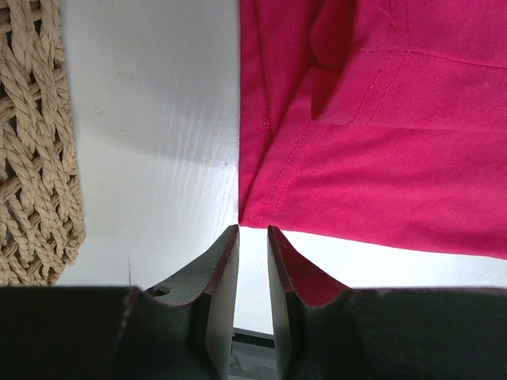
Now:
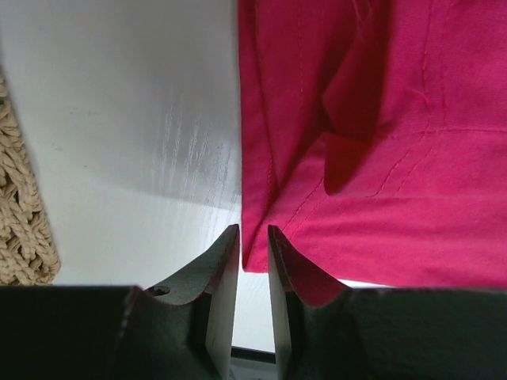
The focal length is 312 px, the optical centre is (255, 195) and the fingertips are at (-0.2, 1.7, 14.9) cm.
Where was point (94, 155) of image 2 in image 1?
[130, 119]
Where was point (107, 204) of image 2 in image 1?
[135, 169]
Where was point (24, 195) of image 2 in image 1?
[68, 154]
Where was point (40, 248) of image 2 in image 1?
[72, 211]
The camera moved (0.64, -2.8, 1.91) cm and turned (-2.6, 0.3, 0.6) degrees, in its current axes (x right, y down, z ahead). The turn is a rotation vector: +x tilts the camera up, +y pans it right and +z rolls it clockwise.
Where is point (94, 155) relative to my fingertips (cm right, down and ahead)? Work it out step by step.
In image 1: (130, 119)
Lens distortion: small
With the camera's turn undone = (130, 119) rotated by (2.6, -0.3, -0.6) degrees = (126, 105)
Shift in y = 105 - 155 = -50 px
Pixels from centre = 105 - 195 = -90 px
Depth = (focal length * move down - pixels from centre * move ahead) / shift = (312 * (-2.8) - (-90) * 1.91) / (-50) = (-873.6 - (-171.9)) / (-50) = -701.7 / (-50) = 14.0 cm
Right of the camera = (x - centre x) * depth / focal length = (94 - 255) * 14.0 / 312 = -7.2 cm
Down from the camera = (y - centre y) * depth / focal length = (155 - 195) * 14.0 / 312 = -1.8 cm
Offset = (right, down, depth) - fingertips = (-7.2, -1.8, 14.0) - (-0.2, 1.7, 14.9) = (-7.0, -3.5, -0.9) cm
Would the fingertips close on that exact spot? no
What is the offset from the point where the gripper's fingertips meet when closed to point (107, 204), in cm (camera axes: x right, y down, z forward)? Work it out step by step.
In image 1: (135, 169)
Lens distortion: small
With the camera's turn undone = (135, 169) rotated by (2.6, -0.3, -0.6) degrees = (132, 156)
Shift in y = 156 - 204 = -48 px
Pixels from centre = 156 - 195 = -39 px
Depth = (focal length * move down - pixels from centre * move ahead) / shift = (312 * (-2.8) - (-39) * 1.91) / (-48) = (-873.6 - (-74.49)) / (-48) = -799.11 / (-48) = 16.6 cm
Right of the camera = (x - centre x) * depth / focal length = (107 - 255) * 16.6 / 312 = -7.9 cm
Down from the camera = (y - centre y) * depth / focal length = (204 - 195) * 16.6 / 312 = 0.5 cm
Offset = (right, down, depth) - fingertips = (-7.9, 0.5, 16.6) - (-0.2, 1.7, 14.9) = (-7.7, -1.2, 1.7) cm
Would the fingertips close on that exact spot? no
